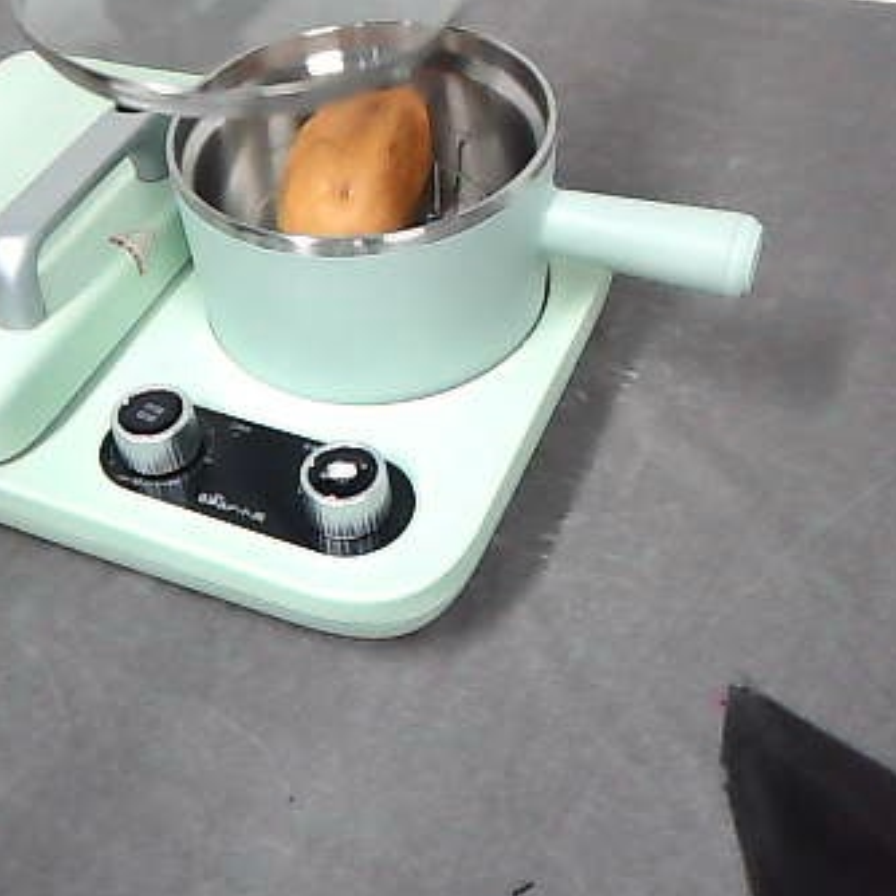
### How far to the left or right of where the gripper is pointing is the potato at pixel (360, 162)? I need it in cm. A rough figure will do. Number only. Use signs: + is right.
1

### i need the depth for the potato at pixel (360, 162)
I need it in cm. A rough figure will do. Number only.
47

